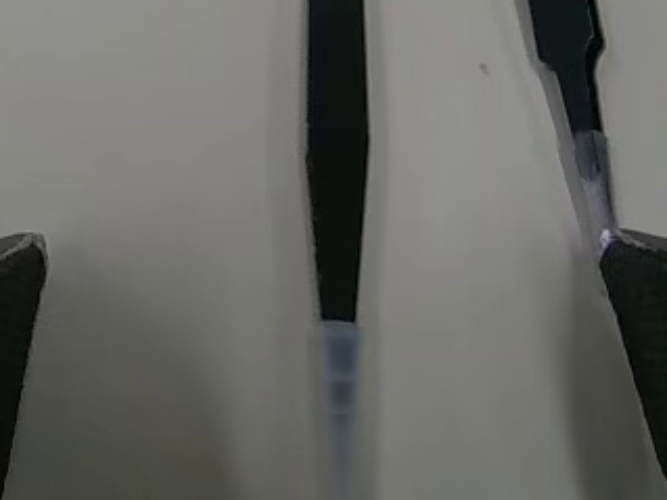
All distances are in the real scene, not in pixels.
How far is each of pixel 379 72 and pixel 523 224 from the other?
0.103 feet

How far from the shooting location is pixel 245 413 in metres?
0.100

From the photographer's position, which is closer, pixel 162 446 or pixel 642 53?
pixel 162 446

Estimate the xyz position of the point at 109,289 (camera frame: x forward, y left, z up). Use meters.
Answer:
(0.104, 0.029, -0.005)

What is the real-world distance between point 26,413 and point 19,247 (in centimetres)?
2.0

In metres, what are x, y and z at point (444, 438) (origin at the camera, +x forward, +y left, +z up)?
(0.101, -0.013, -0.022)

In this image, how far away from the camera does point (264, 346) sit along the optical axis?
10.3cm

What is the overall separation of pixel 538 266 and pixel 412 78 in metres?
0.034

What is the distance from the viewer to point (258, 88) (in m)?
0.120

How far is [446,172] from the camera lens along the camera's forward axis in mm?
116

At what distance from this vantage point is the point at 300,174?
0.114 meters

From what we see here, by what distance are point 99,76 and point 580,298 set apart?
0.075 meters

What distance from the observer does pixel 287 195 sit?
11.3 centimetres

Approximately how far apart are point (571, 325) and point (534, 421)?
0.014 meters

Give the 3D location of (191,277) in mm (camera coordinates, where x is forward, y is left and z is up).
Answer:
(106, 19, -3)

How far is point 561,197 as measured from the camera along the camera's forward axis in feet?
0.380

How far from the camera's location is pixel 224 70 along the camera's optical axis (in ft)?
0.399

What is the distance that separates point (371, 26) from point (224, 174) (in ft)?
0.115

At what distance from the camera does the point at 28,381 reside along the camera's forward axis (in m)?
0.098
